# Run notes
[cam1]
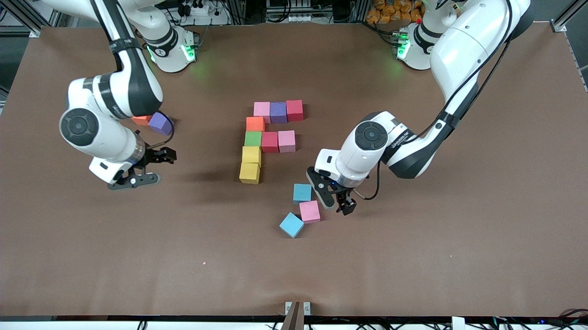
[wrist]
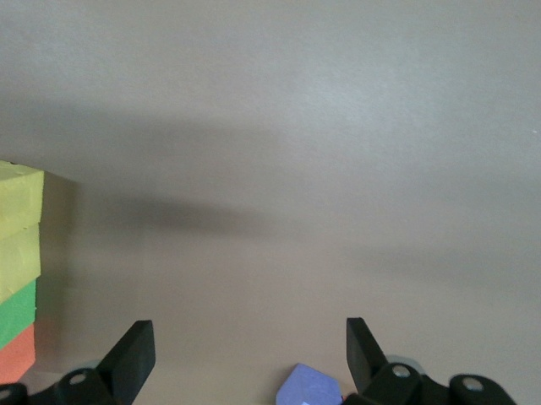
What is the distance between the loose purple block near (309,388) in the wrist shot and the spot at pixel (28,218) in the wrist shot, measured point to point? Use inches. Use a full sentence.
The distance from the loose purple block near (309,388) in the wrist shot to the spot at pixel (28,218) in the wrist shot is 14.1 in.

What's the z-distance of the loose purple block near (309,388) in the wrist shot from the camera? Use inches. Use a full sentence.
The scene depth at the loose purple block near (309,388) in the wrist shot is 15.0 in.

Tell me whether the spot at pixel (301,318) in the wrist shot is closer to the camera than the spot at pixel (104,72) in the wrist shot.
no

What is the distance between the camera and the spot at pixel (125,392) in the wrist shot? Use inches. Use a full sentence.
From where the picture was taken, the spot at pixel (125,392) in the wrist shot is about 4.7 in away.

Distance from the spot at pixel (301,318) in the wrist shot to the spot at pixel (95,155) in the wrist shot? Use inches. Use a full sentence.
Taking depth into account, the spot at pixel (95,155) in the wrist shot and the spot at pixel (301,318) in the wrist shot are 11.4 in apart.

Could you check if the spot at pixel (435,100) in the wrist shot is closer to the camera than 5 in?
no

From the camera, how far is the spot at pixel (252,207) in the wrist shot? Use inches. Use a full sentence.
The spot at pixel (252,207) in the wrist shot is at a depth of 13.9 in.

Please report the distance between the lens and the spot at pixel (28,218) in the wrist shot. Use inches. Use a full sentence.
The spot at pixel (28,218) in the wrist shot has a depth from the camera of 12.8 in.

